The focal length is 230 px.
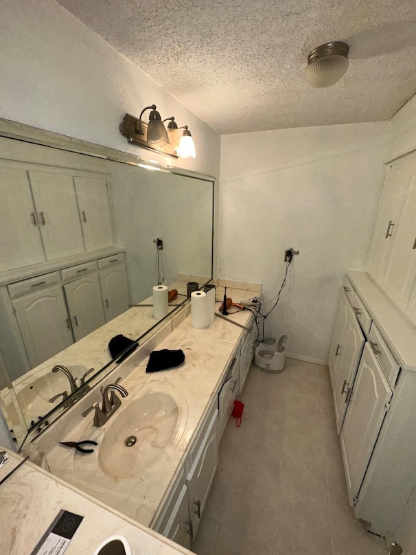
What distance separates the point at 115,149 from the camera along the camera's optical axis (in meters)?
1.03

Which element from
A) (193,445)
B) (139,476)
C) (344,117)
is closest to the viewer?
(139,476)

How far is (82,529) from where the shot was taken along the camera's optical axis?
513mm

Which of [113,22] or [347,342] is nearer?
[113,22]

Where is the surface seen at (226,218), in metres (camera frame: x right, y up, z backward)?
(0.18, 0.60, -2.33)

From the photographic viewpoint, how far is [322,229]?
207 centimetres

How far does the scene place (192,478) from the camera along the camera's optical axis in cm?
92

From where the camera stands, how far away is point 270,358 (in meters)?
2.33

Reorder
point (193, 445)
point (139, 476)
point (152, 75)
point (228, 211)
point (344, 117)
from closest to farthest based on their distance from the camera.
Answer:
point (139, 476) < point (193, 445) < point (152, 75) < point (344, 117) < point (228, 211)

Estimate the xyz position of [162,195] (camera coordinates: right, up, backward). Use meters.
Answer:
(-0.32, 0.58, -1.62)

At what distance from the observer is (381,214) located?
180cm

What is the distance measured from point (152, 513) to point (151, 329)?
0.88 m

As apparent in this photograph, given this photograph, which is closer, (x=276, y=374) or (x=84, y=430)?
(x=84, y=430)

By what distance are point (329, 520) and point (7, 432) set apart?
1675 mm

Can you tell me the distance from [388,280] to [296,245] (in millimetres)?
838

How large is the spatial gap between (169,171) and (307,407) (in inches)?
85.6

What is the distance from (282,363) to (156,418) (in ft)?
5.31

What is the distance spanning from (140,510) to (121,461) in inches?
10.6

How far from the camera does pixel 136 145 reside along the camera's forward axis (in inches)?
45.1

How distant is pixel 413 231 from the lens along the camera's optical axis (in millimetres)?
1249

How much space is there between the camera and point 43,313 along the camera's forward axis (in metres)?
0.87

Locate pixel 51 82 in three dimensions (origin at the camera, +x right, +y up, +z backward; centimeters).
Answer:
(-50, 62, -74)

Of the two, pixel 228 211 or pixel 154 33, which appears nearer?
pixel 154 33
